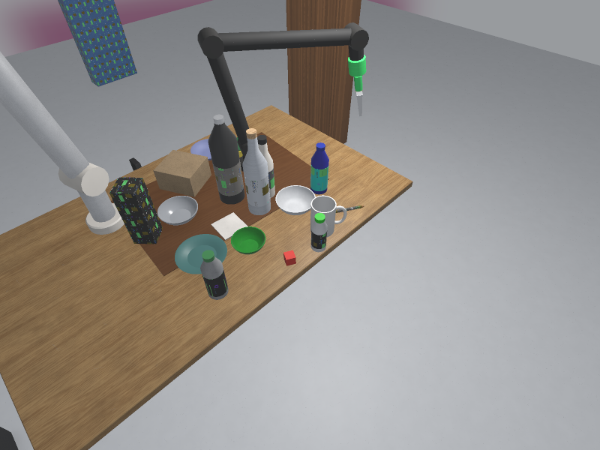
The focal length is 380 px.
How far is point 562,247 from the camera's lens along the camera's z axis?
2.262m

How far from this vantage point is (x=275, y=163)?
1.462m

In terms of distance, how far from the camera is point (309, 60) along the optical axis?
272.4cm

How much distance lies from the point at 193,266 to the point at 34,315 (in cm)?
42.7

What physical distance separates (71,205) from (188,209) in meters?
0.415

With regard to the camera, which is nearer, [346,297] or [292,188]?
[292,188]

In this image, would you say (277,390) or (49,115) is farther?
(277,390)

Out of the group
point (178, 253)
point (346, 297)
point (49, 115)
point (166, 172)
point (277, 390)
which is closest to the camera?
point (49, 115)

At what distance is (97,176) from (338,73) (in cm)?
194.6

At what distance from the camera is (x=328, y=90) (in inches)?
108.04

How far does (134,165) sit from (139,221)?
5.226 ft

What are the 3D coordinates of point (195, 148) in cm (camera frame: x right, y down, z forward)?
(-41.6, -30.5, 149.8)

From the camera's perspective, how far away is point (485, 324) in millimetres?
1915

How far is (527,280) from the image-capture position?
82.74 inches

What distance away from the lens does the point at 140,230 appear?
113.3cm

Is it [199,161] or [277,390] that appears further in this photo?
[277,390]

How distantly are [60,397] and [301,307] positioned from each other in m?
1.250

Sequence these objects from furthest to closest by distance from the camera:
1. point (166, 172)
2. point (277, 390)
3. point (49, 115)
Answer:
point (277, 390), point (166, 172), point (49, 115)

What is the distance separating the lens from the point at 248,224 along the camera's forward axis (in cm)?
123.6

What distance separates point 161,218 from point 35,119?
1.419ft

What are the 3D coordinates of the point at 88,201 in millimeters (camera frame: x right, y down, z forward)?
(-633, -71, 1130)

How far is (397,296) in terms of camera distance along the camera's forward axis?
203.0 cm

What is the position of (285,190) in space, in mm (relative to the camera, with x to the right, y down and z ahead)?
(-50, -120, 1297)
